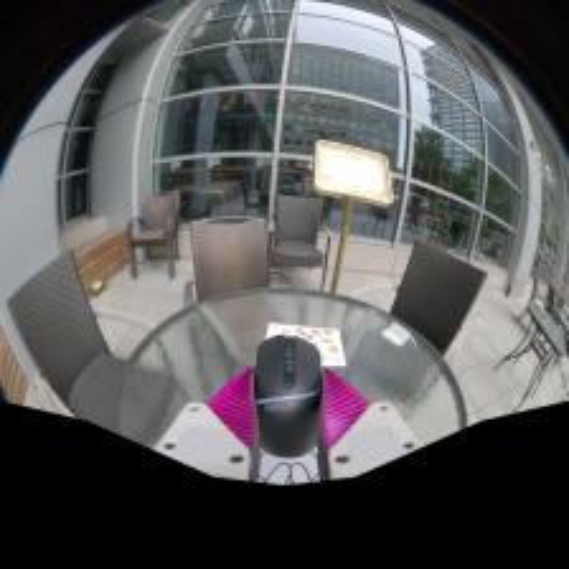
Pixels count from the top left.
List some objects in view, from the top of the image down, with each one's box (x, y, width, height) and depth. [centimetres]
gold sign stand: [312, 140, 82, 152], 101.1 cm
white printed paper: [323, 152, 61, 41], 100.9 cm
wicker chair: [127, 191, 53, 88], 262.4 cm
wicker chair: [272, 196, 58, 94], 253.3 cm
wicker chair: [185, 218, 84, 87], 136.4 cm
wicker chair: [391, 241, 97, 112], 104.7 cm
yellow-green object: [91, 279, 16, 18], 190.7 cm
white printed paper: [267, 323, 78, 43], 61.7 cm

